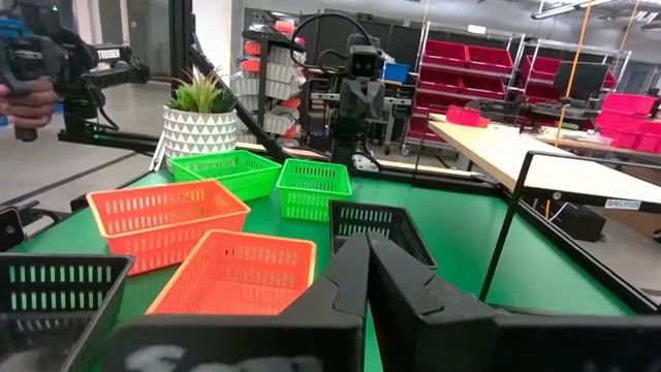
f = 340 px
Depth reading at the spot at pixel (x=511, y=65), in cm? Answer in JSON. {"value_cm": 460.0}
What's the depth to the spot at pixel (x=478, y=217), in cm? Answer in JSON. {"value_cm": 61.6}
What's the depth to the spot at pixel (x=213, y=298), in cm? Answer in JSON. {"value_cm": 32.1}
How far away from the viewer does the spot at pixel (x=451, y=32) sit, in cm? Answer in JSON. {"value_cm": 449.3}
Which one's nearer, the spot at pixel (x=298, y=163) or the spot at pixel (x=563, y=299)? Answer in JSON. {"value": "spot at pixel (x=563, y=299)"}
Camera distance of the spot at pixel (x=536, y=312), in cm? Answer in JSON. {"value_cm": 36.4}
